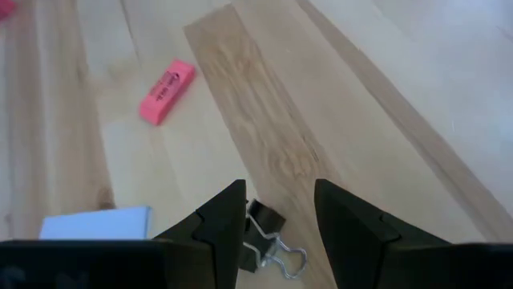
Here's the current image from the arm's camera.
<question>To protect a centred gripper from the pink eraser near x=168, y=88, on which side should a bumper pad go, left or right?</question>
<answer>Left.</answer>
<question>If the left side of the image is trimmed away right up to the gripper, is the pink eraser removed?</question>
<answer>Yes.</answer>
